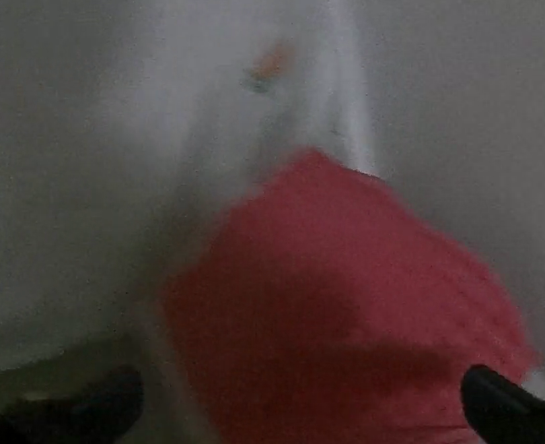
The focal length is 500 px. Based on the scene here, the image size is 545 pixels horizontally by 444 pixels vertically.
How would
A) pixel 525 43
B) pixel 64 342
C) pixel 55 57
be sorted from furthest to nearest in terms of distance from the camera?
pixel 64 342, pixel 55 57, pixel 525 43

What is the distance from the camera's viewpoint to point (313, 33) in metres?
0.47

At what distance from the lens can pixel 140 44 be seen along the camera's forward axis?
41.6 cm

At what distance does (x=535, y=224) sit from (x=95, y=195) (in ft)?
1.25

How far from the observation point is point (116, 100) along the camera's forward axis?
1.404 feet

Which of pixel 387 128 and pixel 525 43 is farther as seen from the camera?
pixel 387 128

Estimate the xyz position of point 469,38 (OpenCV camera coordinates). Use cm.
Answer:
(14.2, -13.5, 32.9)

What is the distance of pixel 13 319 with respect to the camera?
47.9 cm

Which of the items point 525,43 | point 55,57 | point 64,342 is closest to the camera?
point 525,43

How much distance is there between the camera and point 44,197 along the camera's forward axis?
441mm

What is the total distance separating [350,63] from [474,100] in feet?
0.57

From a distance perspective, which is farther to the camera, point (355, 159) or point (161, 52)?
point (355, 159)

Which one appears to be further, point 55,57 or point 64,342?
point 64,342

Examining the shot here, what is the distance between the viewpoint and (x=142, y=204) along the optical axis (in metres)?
0.47

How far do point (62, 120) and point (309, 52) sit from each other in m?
0.24

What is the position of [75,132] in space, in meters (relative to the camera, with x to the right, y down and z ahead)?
(-0.181, -0.082, 0.427)

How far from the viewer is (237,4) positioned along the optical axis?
432 mm

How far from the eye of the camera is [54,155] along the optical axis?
1.407ft

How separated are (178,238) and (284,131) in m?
0.15

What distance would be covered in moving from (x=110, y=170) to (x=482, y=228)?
33.3 cm

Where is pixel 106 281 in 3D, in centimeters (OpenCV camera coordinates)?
(-17.0, 6.0, 49.0)

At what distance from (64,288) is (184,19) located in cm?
28.7

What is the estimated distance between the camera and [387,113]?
46.5cm
